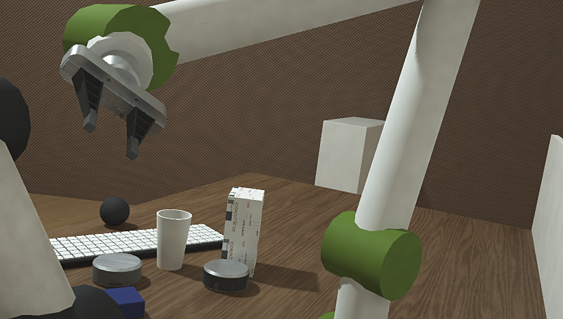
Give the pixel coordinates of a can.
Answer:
[226, 276]

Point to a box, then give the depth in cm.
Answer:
(243, 226), 104.5 cm

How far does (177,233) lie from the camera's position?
1.03 meters

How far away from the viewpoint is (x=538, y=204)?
168.8 cm

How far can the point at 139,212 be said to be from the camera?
1392 mm

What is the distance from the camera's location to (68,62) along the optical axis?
52.8cm

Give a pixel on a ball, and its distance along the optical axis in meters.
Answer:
(114, 211), 1.229 meters

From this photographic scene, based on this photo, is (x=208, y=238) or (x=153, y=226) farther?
(x=153, y=226)

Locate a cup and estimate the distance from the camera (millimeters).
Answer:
(172, 238), 1027 millimeters

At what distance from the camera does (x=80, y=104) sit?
19.87 inches

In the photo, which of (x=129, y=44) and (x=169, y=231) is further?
(x=169, y=231)

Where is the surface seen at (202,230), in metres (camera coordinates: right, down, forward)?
(-0.182, 0.162, 1.258)

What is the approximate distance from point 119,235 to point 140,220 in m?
0.18

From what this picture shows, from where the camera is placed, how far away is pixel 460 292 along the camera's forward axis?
1.13m

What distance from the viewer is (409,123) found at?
772 mm

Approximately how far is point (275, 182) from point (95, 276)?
107.1 cm

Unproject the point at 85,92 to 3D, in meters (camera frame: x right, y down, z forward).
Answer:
(-0.181, -0.062, 0.508)

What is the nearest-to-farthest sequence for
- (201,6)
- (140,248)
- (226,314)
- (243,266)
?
(201,6), (226,314), (243,266), (140,248)

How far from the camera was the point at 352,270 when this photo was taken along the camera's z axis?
0.77 m

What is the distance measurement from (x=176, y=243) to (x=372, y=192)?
16.85 inches

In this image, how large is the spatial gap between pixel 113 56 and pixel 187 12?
0.400 feet
